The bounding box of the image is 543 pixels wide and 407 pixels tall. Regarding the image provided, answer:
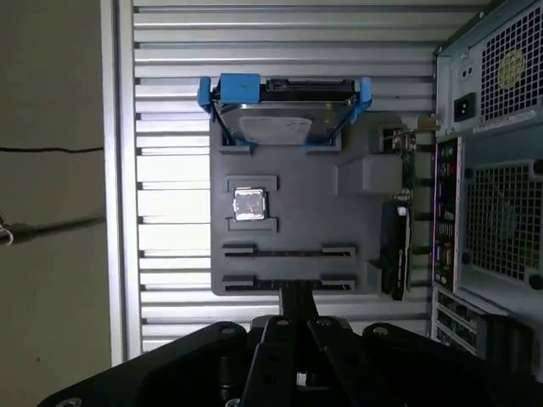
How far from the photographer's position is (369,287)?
38.2 cm

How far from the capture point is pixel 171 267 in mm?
388

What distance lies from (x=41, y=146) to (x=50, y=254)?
15.43 inches

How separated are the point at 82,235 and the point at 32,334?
415 mm

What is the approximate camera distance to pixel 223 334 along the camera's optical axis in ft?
0.360

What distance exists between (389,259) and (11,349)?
1.472 metres

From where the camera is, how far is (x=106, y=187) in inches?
15.01

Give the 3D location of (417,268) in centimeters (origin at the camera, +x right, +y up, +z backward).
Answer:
(17.0, -7.2, -39.2)

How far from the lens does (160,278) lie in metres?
0.388

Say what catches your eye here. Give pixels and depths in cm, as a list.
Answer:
- grey parts holder [297,181]: 37.7 cm
- small square chip [247,204]: 36.6 cm

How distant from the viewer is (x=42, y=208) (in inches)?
47.02

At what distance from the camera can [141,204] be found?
0.385 metres

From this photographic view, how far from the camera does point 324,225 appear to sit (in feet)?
1.244

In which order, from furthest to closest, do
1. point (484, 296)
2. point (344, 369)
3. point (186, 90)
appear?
point (186, 90) > point (484, 296) > point (344, 369)

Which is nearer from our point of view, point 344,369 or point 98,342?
point 344,369

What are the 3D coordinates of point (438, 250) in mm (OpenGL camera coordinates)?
(183, -47, -367)

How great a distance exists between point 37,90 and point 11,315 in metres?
0.823

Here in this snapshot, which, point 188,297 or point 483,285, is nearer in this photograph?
point 483,285
